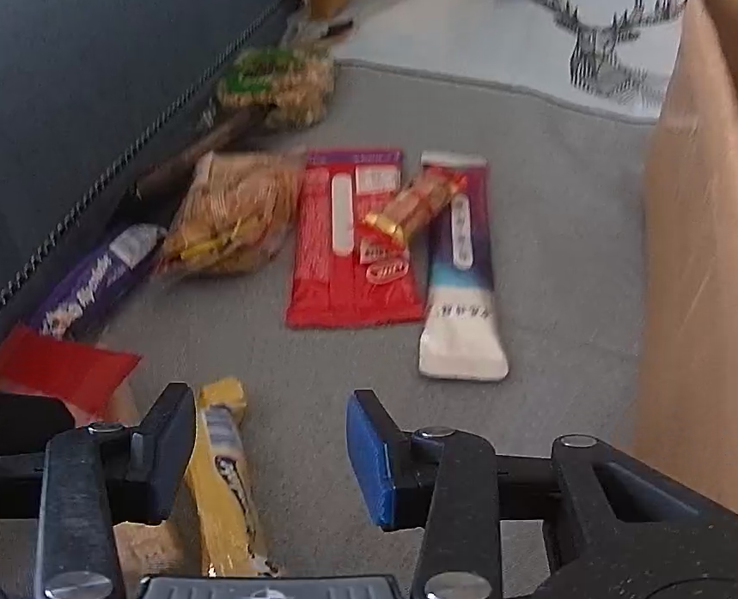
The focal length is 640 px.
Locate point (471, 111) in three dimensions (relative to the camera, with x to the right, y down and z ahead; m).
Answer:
(0.073, -0.127, 0.427)

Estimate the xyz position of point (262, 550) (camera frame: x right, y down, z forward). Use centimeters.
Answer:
(-3.6, 9.1, 21.7)

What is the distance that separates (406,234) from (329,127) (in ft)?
0.436

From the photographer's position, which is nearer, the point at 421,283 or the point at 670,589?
the point at 670,589

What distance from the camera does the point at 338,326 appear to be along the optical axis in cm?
30.8

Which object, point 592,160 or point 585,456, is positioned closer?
point 585,456

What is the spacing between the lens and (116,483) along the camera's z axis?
0.086 meters

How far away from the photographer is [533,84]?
45.5 centimetres

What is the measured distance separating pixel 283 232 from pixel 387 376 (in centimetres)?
10.2

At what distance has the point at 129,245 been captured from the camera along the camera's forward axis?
0.320 meters

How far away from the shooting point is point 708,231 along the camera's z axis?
8.48 inches

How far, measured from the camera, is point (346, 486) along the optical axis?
255 millimetres

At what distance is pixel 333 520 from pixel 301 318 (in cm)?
10.4

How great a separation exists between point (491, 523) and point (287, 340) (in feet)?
0.777

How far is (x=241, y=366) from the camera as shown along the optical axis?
0.295 metres

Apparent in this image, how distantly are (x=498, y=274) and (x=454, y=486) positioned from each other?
0.259 metres

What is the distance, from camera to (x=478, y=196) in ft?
1.198

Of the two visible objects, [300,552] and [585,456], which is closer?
[585,456]

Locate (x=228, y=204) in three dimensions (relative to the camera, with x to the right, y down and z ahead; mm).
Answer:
(-70, -47, 313)

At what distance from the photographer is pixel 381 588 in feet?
0.198

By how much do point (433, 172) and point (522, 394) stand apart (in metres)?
0.136

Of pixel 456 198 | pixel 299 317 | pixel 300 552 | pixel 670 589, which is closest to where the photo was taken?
pixel 670 589

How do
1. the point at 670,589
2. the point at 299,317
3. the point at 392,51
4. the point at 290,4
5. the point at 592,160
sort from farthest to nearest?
the point at 290,4, the point at 392,51, the point at 592,160, the point at 299,317, the point at 670,589
